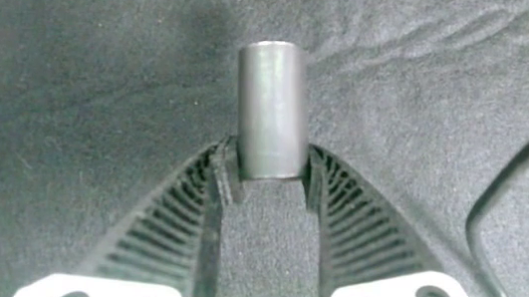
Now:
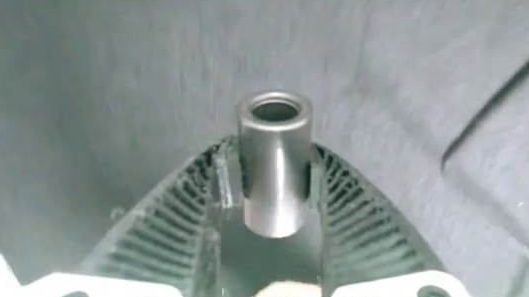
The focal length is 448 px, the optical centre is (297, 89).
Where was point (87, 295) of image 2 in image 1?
on the gripper
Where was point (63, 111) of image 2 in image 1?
out of view
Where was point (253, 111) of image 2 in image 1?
moved
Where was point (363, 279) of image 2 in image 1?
on the gripper
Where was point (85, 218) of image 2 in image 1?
out of view
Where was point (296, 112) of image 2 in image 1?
moved
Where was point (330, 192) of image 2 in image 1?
on the gripper
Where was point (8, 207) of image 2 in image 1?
out of view
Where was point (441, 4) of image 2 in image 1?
hidden
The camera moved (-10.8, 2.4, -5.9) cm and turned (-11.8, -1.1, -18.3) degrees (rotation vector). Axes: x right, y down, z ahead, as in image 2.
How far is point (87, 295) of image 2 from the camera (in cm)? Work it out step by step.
Match in image 1: it moves with the camera, so can't triangulate
Depth ≈ 7.3 cm
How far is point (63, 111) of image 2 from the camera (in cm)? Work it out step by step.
Match in image 1: out of view, so can't triangulate
Depth ≈ 24.0 cm
